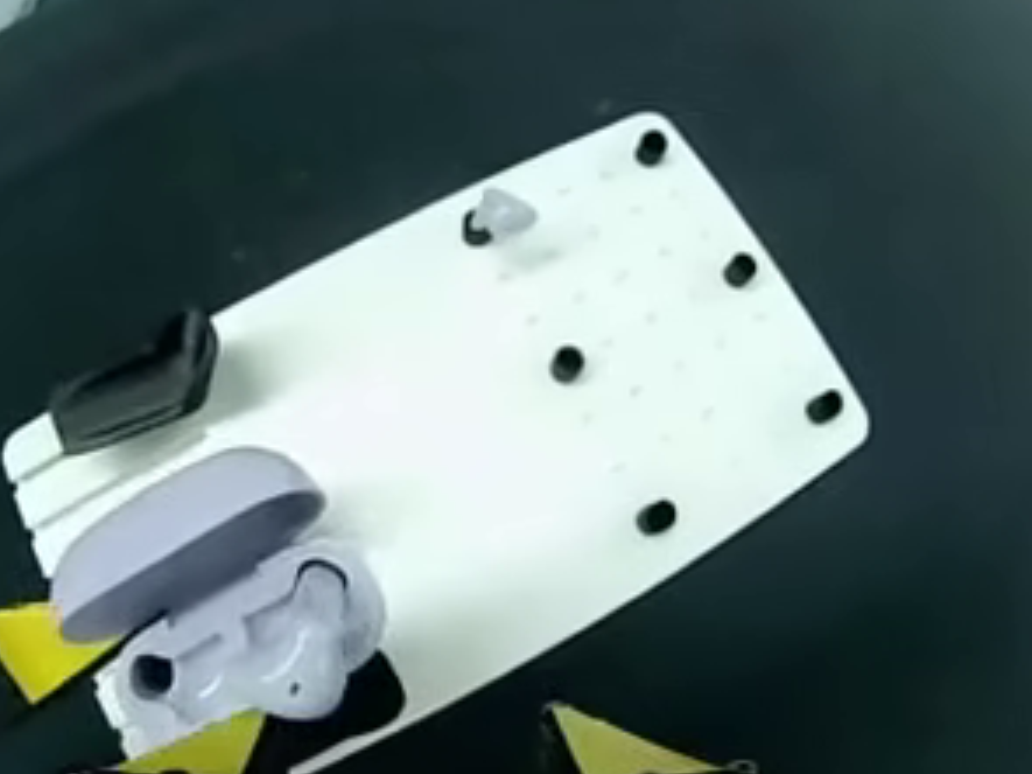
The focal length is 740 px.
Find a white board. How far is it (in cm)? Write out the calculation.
Position in the image: (488, 485)
Edges: (322, 262), (548, 649)
Size in the image = √((548 − 322)² + (649 − 262)²) = 448 px
Physical size ≈ 15.8 cm
Depth = focal length × physical size / size in the image = 740 × 15.8 / 448 = 26.1 cm
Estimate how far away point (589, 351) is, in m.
0.254
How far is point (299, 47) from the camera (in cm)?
30.1
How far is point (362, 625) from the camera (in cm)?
11.6
